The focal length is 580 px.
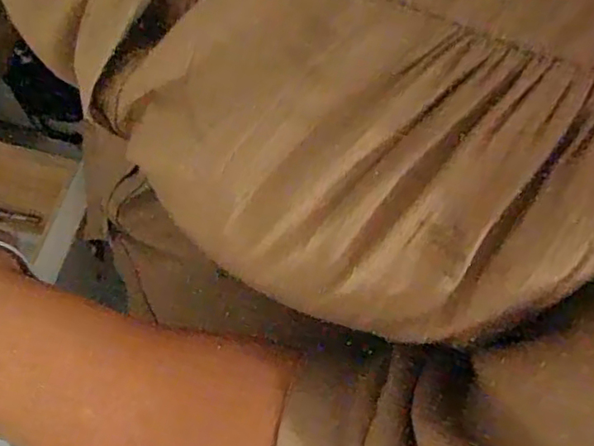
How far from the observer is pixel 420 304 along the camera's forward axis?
0.429 ft

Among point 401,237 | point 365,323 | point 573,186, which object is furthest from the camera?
point 365,323

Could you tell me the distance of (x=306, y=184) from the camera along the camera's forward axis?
127 mm

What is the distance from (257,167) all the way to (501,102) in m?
0.052

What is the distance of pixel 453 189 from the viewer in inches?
4.38

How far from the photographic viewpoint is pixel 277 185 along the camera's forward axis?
0.131m

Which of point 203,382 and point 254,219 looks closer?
point 254,219

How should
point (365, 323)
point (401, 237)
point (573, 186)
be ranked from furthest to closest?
point (365, 323)
point (401, 237)
point (573, 186)

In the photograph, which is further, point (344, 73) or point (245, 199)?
point (245, 199)

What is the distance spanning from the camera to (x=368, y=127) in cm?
11.5

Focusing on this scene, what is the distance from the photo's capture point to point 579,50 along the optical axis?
0.307 ft

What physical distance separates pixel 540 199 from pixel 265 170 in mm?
54

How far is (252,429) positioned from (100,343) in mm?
55

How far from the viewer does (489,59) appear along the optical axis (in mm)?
102

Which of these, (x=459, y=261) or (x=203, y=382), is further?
(x=203, y=382)

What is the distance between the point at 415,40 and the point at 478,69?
0.012 meters

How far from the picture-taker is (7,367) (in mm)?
167

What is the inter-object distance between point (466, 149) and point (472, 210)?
0.011m

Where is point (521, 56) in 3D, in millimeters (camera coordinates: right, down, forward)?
(34, -25, 99)

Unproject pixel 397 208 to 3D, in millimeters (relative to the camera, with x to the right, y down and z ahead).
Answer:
(19, -3, 118)

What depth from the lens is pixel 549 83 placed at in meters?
0.097

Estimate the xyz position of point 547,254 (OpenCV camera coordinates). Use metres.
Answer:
(0.042, 0.006, 0.107)

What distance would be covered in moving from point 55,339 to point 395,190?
11.6 centimetres
